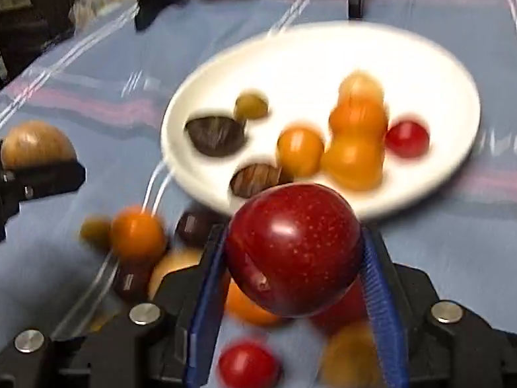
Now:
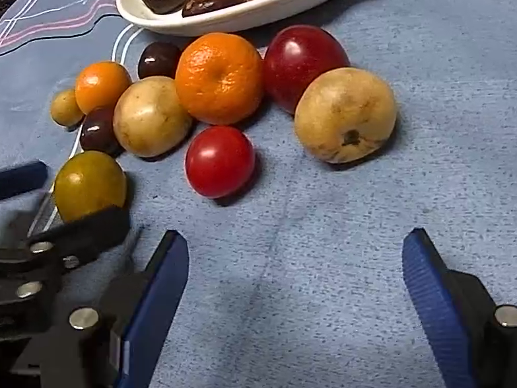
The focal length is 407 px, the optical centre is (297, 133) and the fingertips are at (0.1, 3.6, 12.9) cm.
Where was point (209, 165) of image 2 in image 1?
[240, 380]
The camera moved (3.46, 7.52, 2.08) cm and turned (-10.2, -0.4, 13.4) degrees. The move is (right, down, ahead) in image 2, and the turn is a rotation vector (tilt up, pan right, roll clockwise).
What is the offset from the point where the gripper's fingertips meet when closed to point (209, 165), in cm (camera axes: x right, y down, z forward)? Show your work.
Match in image 1: (240, 380)
Lens distortion: too large to triangulate
Depth by eye ≈ 16.5 cm
Right of the camera = (x − centre x) × depth / focal length = (209 − 297) × 16.5 / 407 = -3.6 cm
Down from the camera = (y − centre y) × depth / focal length = (165 − 133) × 16.5 / 407 = 1.3 cm
Offset = (right, down, depth) − fingertips = (-3.6, 1.3, 16.5) − (0.1, 3.6, 12.9) = (-3.7, -2.3, 3.6) cm
Between the fingers? no
